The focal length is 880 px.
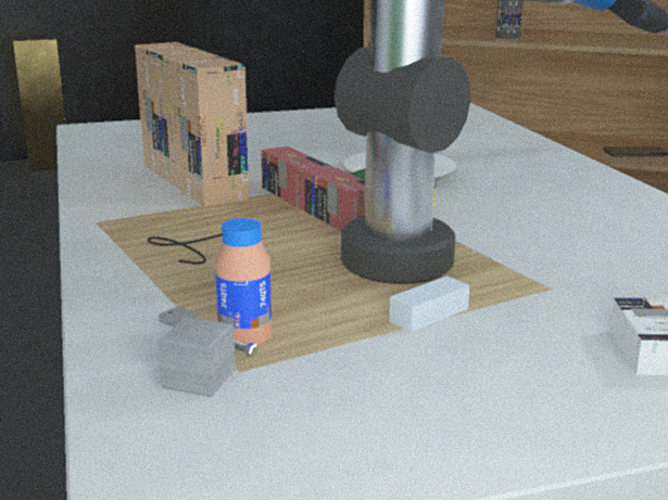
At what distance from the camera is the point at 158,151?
1.11 meters

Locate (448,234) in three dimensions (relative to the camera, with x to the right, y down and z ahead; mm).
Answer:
(107, -14, 820)

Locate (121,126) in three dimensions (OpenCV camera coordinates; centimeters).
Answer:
(-33.5, -19.5, 137.5)

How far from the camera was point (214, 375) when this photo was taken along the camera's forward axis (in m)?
0.61

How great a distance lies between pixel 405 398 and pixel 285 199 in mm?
455

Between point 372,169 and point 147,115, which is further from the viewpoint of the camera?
point 147,115

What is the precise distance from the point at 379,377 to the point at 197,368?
0.13m

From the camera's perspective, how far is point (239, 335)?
0.68m

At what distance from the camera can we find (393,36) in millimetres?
742

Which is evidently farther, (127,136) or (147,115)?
(127,136)

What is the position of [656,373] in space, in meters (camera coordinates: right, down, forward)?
(0.237, 0.091, 0.644)

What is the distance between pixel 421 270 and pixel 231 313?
0.658 ft

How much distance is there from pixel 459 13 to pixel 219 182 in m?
1.51

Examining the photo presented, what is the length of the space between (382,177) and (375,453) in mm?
307

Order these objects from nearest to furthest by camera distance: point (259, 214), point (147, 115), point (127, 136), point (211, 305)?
1. point (211, 305)
2. point (259, 214)
3. point (147, 115)
4. point (127, 136)

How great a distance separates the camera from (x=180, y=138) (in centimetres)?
102.7

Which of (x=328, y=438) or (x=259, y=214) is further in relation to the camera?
(x=259, y=214)

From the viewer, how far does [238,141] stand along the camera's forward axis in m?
1.00

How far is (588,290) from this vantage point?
78.9 cm

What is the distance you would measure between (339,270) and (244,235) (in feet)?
0.62

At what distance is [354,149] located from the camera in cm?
124.8

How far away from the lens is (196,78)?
0.95m

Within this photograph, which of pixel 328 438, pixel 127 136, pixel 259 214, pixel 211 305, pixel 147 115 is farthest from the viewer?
pixel 127 136
